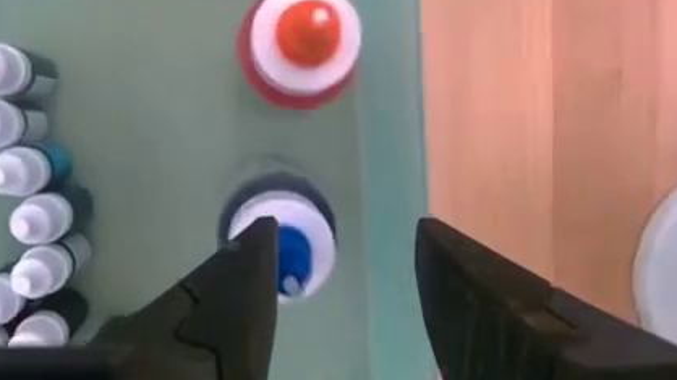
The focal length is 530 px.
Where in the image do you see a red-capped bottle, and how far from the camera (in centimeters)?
(303, 44), 11.9 centimeters

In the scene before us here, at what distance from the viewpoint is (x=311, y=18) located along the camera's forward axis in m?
0.115

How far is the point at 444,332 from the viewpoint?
92 mm

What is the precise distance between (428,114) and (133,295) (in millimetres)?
149

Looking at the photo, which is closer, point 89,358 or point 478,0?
point 89,358

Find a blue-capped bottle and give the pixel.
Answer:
(284, 236)

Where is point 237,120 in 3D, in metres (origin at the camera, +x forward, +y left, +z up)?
(0.218, 0.043, 0.029)

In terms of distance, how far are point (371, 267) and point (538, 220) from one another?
0.080 m

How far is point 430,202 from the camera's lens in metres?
0.238

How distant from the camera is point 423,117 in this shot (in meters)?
0.233

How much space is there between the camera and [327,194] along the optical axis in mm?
228

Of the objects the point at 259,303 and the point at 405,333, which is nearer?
the point at 259,303

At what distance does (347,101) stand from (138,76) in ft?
0.288

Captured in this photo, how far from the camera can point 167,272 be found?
0.221 meters

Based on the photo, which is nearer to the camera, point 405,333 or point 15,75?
point 15,75

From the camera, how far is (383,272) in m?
0.237

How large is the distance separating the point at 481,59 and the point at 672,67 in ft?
0.309

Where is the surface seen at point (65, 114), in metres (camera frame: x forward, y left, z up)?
(0.206, 0.112, 0.031)

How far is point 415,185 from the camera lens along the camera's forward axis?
0.234 m
